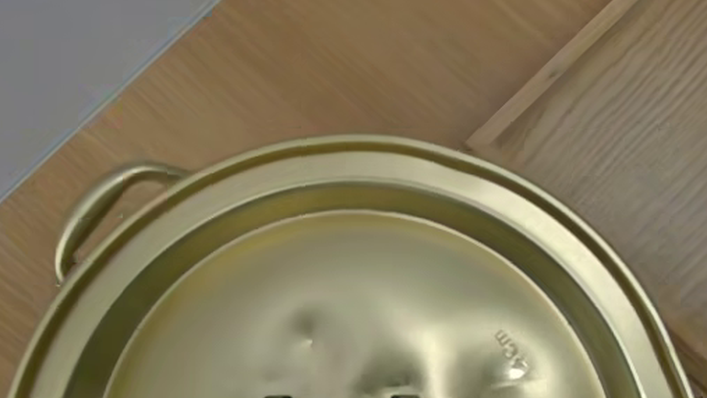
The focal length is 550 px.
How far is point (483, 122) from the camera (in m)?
0.25
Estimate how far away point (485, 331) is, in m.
0.15
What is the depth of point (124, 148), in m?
0.26
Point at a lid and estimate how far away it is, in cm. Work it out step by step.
Position in the image: (349, 271)
Opposite edges: (43, 320), (690, 397)
Span in the image = √((690 - 43)² + (397 - 320)²) = 652 px
Physical span ≈ 16.1 cm
Distance = focal length × physical span / span in the image = 550 × 16.1 / 652 = 13.6 cm
